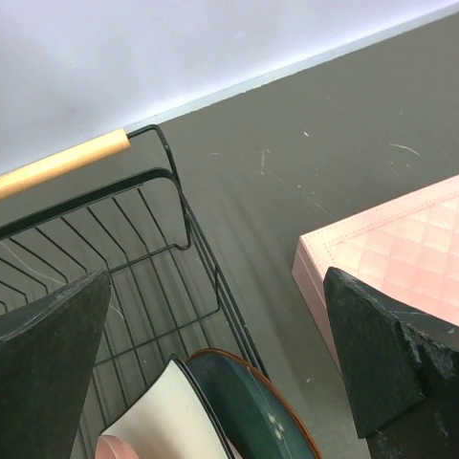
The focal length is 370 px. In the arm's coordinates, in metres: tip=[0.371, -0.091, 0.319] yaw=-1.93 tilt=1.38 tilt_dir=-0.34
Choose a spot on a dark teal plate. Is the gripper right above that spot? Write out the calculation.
Dark teal plate: at (254, 411)
Where the gripper would land: (248, 380)
Offset right in the picture: about 0.010 m
Offset up in the picture: about -0.040 m
Picture right, in the arm's axes = (cos(yaw), sin(yaw)) = (cos(-1.93), sin(-1.93)) = (-0.352, -0.936)
Picture up, in the arm's axes = (-sin(yaw), cos(yaw)) = (0.936, -0.352)
Move = offset right * picture right + offset up * picture up = 0.010 * (-0.352, -0.936) + (-0.040) * (0.936, -0.352) = (-0.041, 0.005) m
Target = tip + move = (0.371, -0.091) + (-0.041, 0.005) = (0.330, -0.086) m
Length of the move = sqrt((-0.041)^2 + 0.005^2) = 0.041 m
Lined up (within 0.02 m)? 0.041 >= 0.02, so no
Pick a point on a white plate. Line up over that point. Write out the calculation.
White plate: at (168, 411)
Where the gripper would land: (248, 380)
Offset right in the picture: about -0.052 m
Offset up in the picture: about -0.040 m
Picture right, in the arm's axes = (cos(yaw), sin(yaw)) = (cos(-1.93), sin(-1.93)) = (-0.352, -0.936)
Picture up, in the arm's axes = (-sin(yaw), cos(yaw)) = (0.936, -0.352)
Move = offset right * picture right + offset up * picture up = -0.052 * (-0.352, -0.936) + (-0.040) * (0.936, -0.352) = (-0.019, 0.063) m
Target = tip + move = (0.371, -0.091) + (-0.019, 0.063) = (0.352, -0.028) m
Length of the move = sqrt((-0.019)^2 + 0.063^2) = 0.066 m
Lined up to begin with (within 0.02 m)? 0.066 >= 0.02, so no
